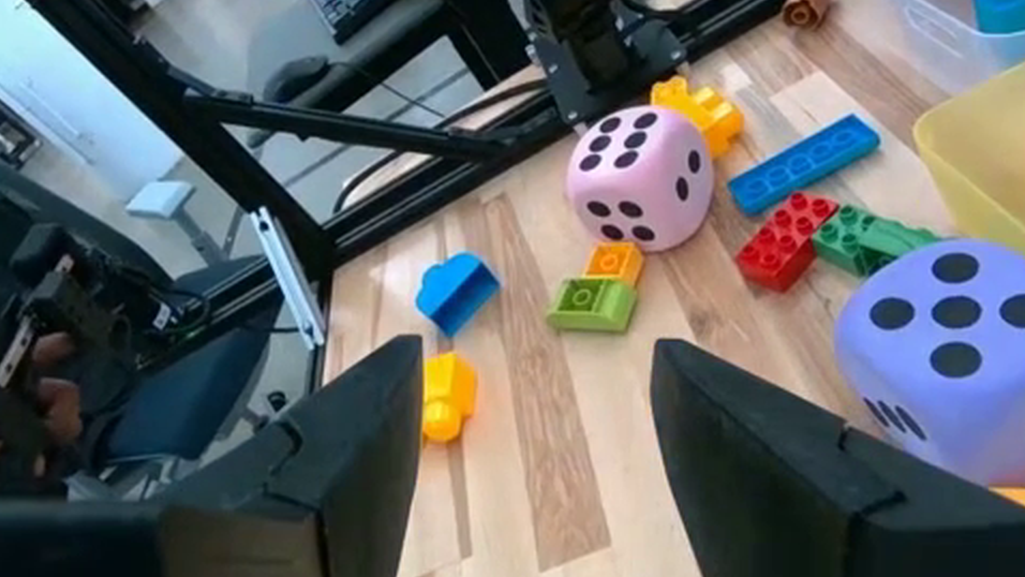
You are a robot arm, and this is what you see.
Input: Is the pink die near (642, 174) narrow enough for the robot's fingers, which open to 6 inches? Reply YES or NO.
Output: YES
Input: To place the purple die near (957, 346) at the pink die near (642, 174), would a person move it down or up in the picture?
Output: up
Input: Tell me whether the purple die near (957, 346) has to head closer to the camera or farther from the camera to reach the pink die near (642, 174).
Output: farther
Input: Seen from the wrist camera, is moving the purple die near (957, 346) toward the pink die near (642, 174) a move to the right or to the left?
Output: left
